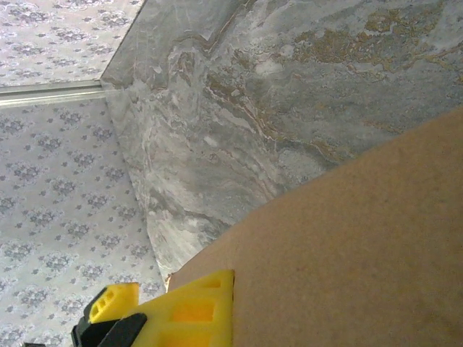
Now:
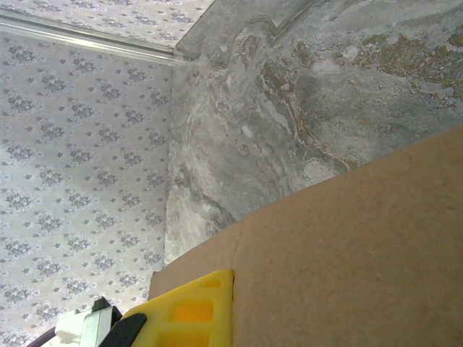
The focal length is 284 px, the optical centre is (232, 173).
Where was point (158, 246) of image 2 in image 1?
[153, 275]
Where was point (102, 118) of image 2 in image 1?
[51, 172]
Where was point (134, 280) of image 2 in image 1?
hidden
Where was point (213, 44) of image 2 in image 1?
[144, 68]
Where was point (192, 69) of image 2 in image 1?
[129, 96]
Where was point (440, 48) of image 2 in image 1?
[361, 34]
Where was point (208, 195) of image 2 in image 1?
[191, 210]
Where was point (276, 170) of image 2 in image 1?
[252, 168]
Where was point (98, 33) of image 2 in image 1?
[13, 89]
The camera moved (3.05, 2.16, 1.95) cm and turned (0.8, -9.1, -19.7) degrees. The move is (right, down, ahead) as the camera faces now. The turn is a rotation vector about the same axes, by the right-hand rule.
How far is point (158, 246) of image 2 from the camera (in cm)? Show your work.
In image 1: (153, 275)
Lens distortion: small
Without the rotation = (153, 275) rotated by (-0.8, 9.1, 19.7) degrees = (170, 251)
Parallax in x = 170 − 158 = 12 px
Pixels from centre = 170 − 232 = -62 px
Depth = (focal length × move right − pixels from centre × move ahead) ÷ parallax = (284 × 3.05 − (-62) × 1.95) ÷ 12 = (866.2 − (-120.9)) ÷ 12 = 987.1 ÷ 12 = 82.3 cm
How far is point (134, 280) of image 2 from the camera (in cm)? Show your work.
In image 1: hidden, so can't triangulate
Estimated depth ≈ 80.7 cm
